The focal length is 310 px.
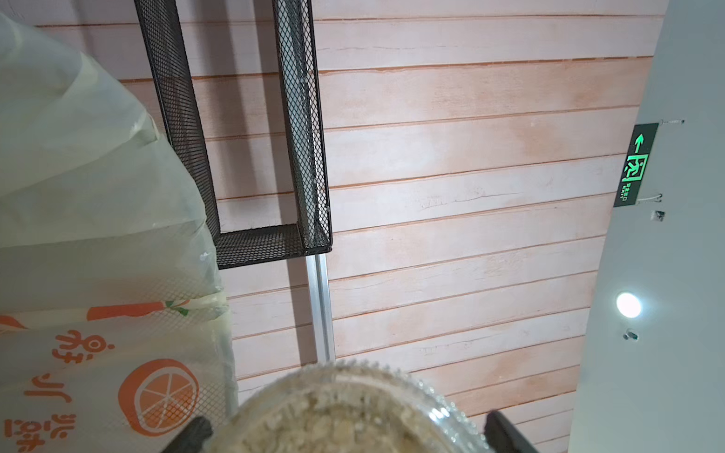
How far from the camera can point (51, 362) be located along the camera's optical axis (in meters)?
0.182

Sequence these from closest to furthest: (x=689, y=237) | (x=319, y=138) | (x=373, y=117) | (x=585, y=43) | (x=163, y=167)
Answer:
1. (x=163, y=167)
2. (x=319, y=138)
3. (x=373, y=117)
4. (x=585, y=43)
5. (x=689, y=237)

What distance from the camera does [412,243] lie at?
0.511 meters

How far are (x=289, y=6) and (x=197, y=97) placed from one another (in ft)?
0.624

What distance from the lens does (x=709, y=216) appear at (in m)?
1.395

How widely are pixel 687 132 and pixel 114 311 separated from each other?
205.7 centimetres

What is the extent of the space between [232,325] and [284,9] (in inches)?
15.38

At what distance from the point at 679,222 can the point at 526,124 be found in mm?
1553

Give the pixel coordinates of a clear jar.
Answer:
(459, 429)

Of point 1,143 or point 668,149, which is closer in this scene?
point 1,143

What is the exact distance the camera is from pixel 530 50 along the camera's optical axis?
1.508 ft

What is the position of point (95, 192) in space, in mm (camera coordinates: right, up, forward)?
(-122, 14, 140)

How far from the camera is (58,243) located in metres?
0.148

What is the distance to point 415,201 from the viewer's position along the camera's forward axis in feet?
1.614

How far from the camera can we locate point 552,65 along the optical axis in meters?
0.480

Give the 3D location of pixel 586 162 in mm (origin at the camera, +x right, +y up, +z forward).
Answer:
(379, 100, 554)

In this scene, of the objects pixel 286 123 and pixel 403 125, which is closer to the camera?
pixel 286 123

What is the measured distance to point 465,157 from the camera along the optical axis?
0.494 metres
